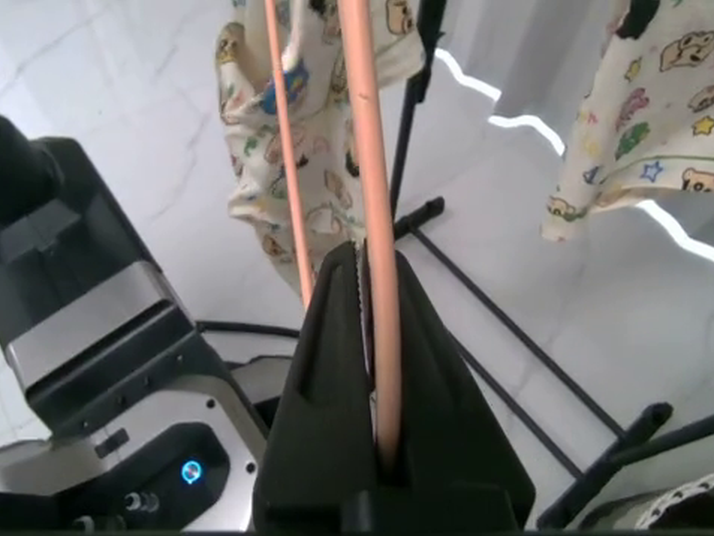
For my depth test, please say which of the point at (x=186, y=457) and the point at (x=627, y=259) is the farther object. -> the point at (x=627, y=259)
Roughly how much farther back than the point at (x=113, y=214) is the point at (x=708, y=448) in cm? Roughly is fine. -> 62 cm
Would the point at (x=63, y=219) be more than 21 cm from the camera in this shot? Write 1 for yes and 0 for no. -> 1
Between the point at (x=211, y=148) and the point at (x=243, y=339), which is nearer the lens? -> the point at (x=243, y=339)
